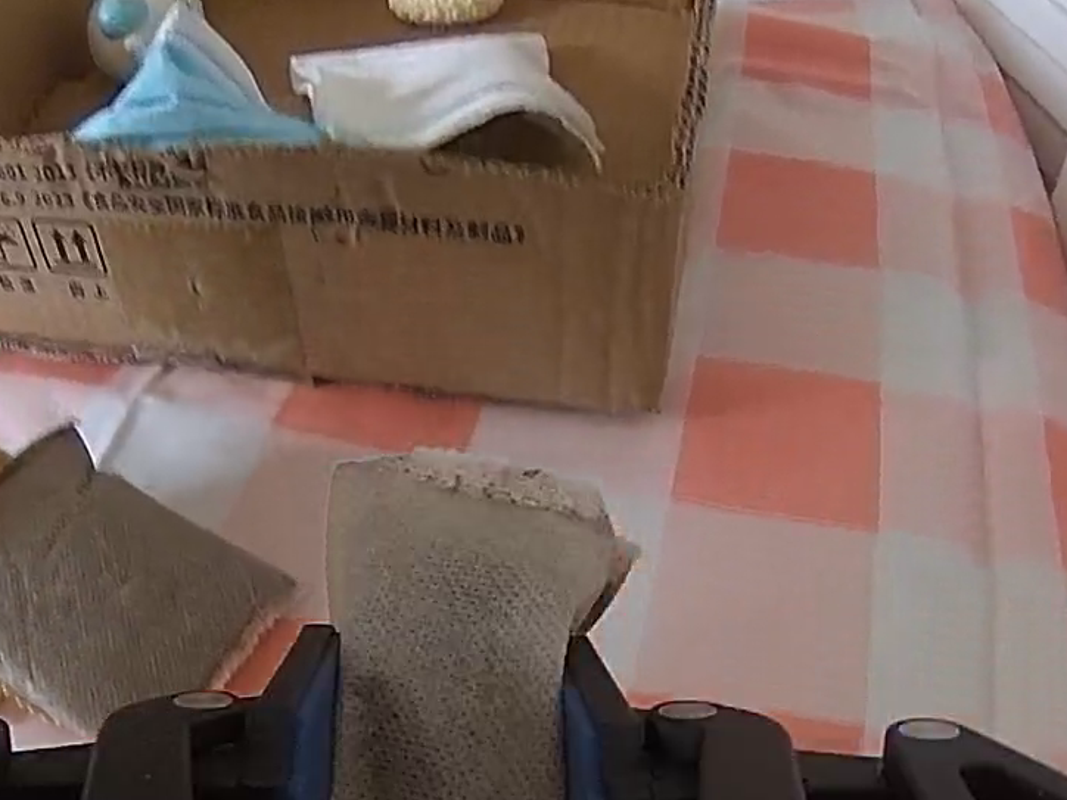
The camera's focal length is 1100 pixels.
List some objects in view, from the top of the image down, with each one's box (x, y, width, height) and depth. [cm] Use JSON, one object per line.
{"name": "light blue cloth", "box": [72, 12, 249, 137], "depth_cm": 29.5}
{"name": "white cloth", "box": [289, 31, 314, 131], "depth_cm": 34.3}

